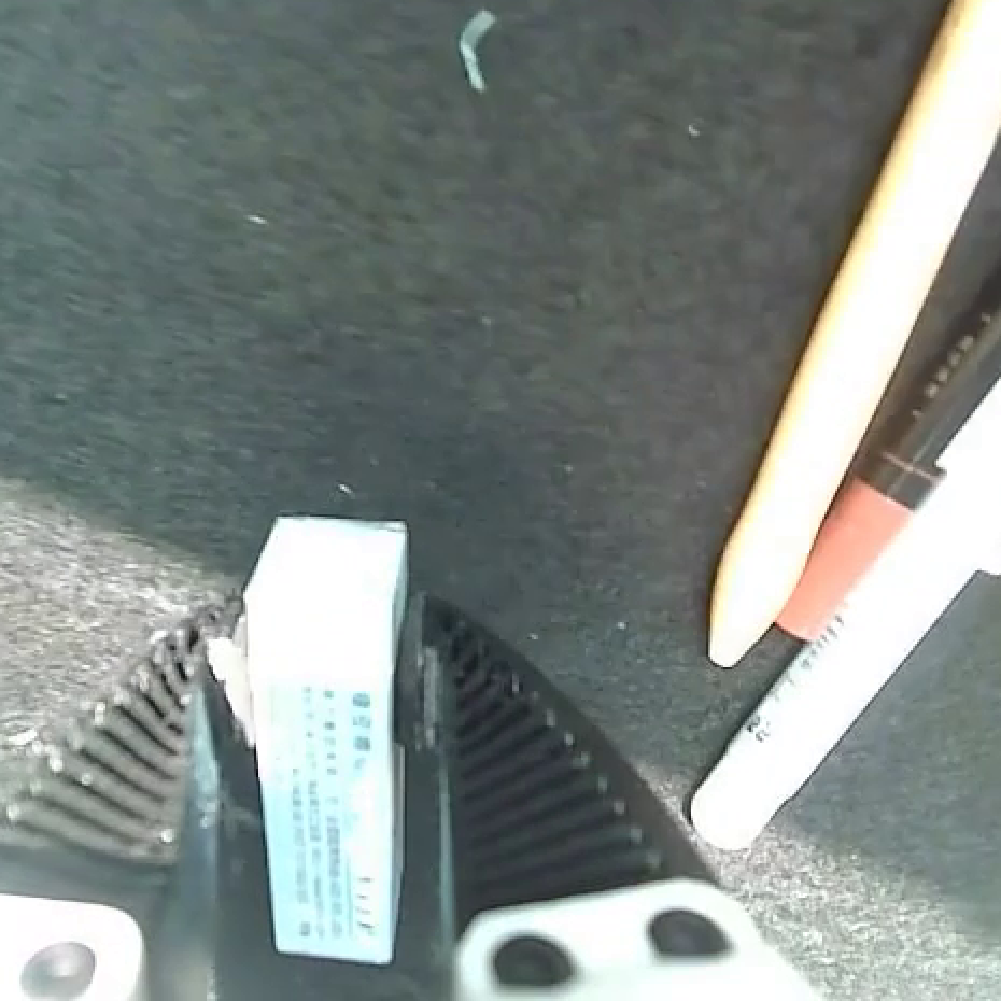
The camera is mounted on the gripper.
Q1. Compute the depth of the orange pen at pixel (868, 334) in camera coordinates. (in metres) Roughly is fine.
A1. 0.13 metres.

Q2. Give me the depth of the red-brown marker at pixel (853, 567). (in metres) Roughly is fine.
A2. 0.15 metres.

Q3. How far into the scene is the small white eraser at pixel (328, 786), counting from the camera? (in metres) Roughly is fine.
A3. 0.12 metres.

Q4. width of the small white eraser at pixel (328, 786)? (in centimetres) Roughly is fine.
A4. 2 centimetres.

